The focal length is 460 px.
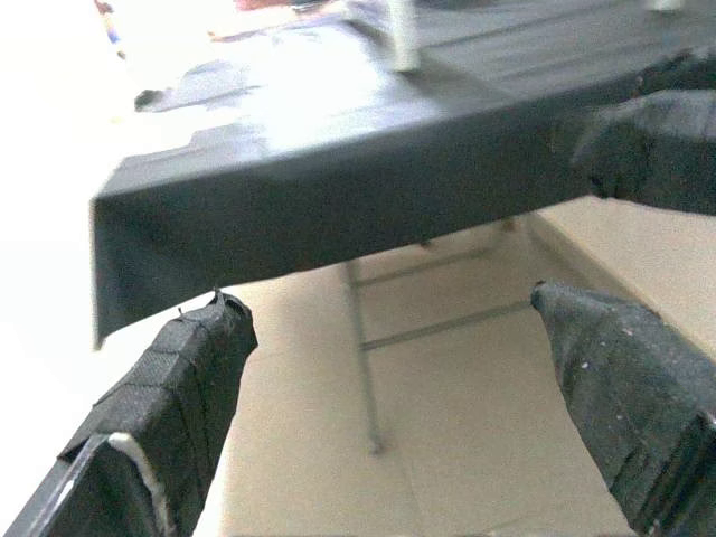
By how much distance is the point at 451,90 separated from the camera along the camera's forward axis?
1.511 ft

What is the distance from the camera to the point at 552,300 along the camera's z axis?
10.0 centimetres

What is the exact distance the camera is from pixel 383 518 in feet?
2.687

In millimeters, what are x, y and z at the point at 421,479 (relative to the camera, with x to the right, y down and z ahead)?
(108, 399, 863)

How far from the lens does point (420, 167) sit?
40.3 cm

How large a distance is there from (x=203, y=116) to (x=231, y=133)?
0.099 metres

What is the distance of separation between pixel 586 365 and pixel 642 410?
16mm

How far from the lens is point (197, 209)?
1.310 feet

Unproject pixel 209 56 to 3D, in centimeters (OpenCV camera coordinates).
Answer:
(-29.4, -40.4, 87.2)

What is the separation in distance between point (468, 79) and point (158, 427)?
0.488 m

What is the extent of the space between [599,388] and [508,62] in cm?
50.4

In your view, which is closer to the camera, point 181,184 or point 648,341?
point 648,341

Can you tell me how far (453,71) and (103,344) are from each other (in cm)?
44.4

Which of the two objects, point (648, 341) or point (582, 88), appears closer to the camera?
point (648, 341)

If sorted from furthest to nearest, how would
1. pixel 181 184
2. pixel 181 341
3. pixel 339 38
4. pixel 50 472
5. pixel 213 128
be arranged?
1. pixel 339 38
2. pixel 213 128
3. pixel 181 184
4. pixel 181 341
5. pixel 50 472

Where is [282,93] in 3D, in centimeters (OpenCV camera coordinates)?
(-10.1, -21.6, 56.7)

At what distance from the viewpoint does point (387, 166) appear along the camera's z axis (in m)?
0.401

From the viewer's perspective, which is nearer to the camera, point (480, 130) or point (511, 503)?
point (480, 130)

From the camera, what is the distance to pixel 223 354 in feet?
0.280

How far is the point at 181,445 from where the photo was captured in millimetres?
69

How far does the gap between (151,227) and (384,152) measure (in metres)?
0.213

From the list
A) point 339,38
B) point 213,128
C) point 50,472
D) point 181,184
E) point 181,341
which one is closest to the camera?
point 50,472

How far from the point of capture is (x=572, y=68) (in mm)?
446
